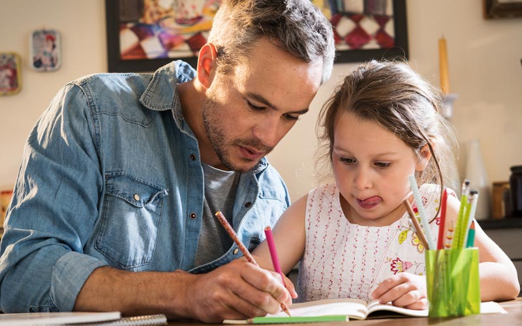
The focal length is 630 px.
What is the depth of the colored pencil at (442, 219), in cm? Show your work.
Opposite edges: (445, 188), (440, 249)
True span parallel to the image plane ≈ 9.6 cm
Span in pixels = √((445 - 440)² + (249 - 188)²) = 61 px
Depth = focal length · true span / span in pixels = 630 · 9.6 / 61 = 99.1 cm
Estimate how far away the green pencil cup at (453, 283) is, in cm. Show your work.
Opposite edges: (453, 248), (453, 317)
True span parallel to the image plane ≈ 9.8 cm
Span in pixels = 317 - 248 = 69 px
Depth = focal length · true span / span in pixels = 630 · 9.8 / 69 = 89.5 cm
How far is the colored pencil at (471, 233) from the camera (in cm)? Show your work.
Opposite edges: (472, 221), (469, 247)
True span parallel to the image plane ≈ 3.8 cm
Span in pixels = √((472 - 469)² + (247 - 221)²) = 26 px
Depth = focal length · true span / span in pixels = 630 · 3.8 / 26 = 92.1 cm
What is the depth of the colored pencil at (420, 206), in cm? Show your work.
Opposite edges: (410, 174), (432, 249)
True span parallel to the image plane ≈ 11.2 cm
Span in pixels = √((432 - 410)² + (249 - 174)²) = 78 px
Depth = focal length · true span / span in pixels = 630 · 11.2 / 78 = 90.5 cm
